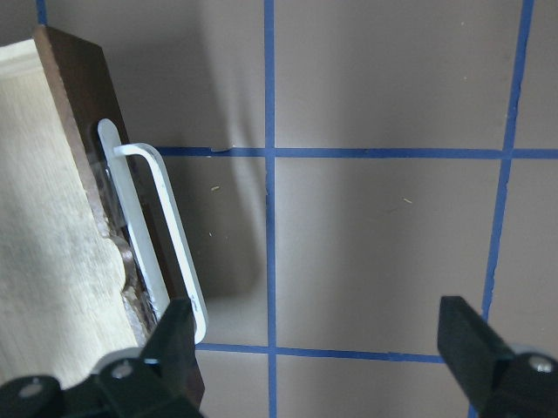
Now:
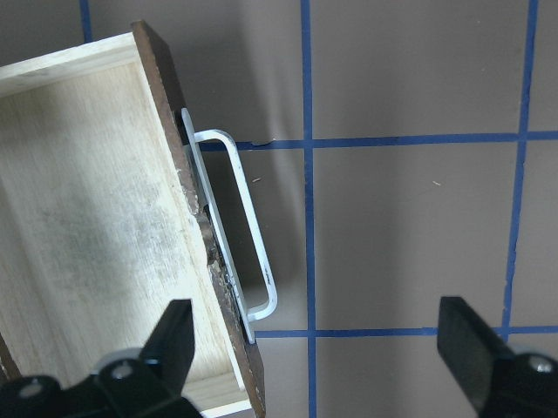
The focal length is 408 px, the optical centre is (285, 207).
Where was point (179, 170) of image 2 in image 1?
[87, 190]
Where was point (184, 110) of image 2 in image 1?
[104, 121]
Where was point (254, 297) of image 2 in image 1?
[213, 309]
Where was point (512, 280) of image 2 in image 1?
[489, 309]
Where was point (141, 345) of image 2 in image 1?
[77, 359]
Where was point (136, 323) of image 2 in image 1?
[72, 338]
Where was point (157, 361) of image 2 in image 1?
on the gripper
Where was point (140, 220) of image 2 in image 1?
[73, 233]
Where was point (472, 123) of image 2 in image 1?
[451, 136]
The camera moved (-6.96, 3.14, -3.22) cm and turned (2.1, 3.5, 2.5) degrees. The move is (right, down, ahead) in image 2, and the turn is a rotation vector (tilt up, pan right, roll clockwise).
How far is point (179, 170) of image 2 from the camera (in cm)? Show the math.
Same point in image 1: (87, 190)
Lens distortion: small
With the camera's turn undone = (87, 190) rotated by (-2.1, -3.5, -2.5) degrees = (55, 214)
Shift in x = 55 - 179 = -124 px
Pixels from centre = 55 - 285 = -230 px
Depth = (focal length · move right - pixels from centre · move ahead) / shift = (408 · (-6.96) - (-230) · (-3.22)) / (-124) = (-2839.68 - 740.6) / (-124) = -3580.28 / (-124) = 28.9 cm
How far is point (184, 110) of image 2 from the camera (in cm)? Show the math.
Same point in image 1: (104, 121)
Lens distortion: small
With the camera's turn undone = (104, 121) rotated by (-2.1, -3.5, -2.5) degrees = (71, 143)
Shift in x = 71 - 184 = -113 px
Pixels from centre = 71 - 285 = -214 px
Depth = (focal length · move right - pixels from centre · move ahead) / shift = (408 · (-6.96) - (-214) · (-3.22)) / (-113) = (-2839.68 - 689.08) / (-113) = -3528.76 / (-113) = 31.2 cm
